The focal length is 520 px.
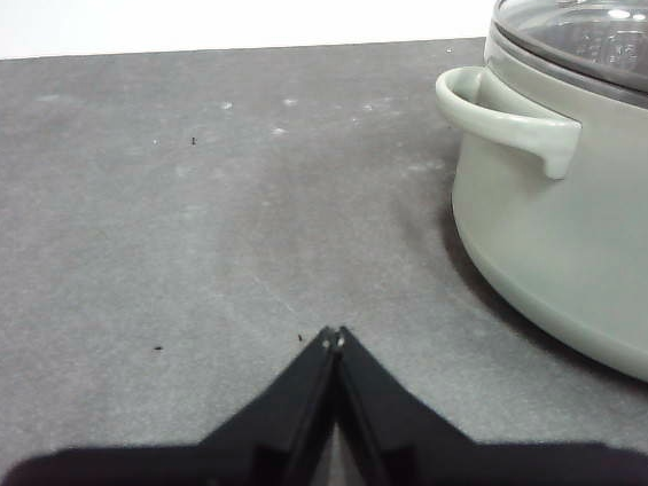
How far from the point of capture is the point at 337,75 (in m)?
0.61

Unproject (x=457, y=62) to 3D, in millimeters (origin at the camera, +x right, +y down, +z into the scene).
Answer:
(165, -224, 642)

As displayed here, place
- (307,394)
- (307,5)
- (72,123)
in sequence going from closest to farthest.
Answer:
1. (307,394)
2. (72,123)
3. (307,5)

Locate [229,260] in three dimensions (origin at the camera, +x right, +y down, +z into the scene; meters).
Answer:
(-0.059, 0.011, 0.326)

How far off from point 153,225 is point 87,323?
9.5cm

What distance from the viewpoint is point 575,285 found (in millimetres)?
227

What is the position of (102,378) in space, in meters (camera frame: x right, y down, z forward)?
(-0.106, 0.065, 0.253)

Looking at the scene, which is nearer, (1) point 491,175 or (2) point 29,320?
(1) point 491,175

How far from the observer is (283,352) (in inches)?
10.41

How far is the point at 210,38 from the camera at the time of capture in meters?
0.70

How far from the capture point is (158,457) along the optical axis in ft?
0.18

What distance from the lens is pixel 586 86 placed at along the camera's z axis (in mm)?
195

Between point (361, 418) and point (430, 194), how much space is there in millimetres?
317

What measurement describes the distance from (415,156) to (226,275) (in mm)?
208

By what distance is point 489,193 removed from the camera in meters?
0.26

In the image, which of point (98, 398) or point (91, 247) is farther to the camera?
point (91, 247)

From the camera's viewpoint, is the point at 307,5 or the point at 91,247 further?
the point at 307,5

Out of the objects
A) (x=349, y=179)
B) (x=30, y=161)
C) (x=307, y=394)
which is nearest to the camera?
(x=307, y=394)

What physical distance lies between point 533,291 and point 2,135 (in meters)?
0.47

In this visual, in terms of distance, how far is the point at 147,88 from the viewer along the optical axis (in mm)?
581

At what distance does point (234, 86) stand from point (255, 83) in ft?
0.08

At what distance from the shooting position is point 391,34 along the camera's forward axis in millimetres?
735

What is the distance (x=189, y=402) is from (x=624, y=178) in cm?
20.5
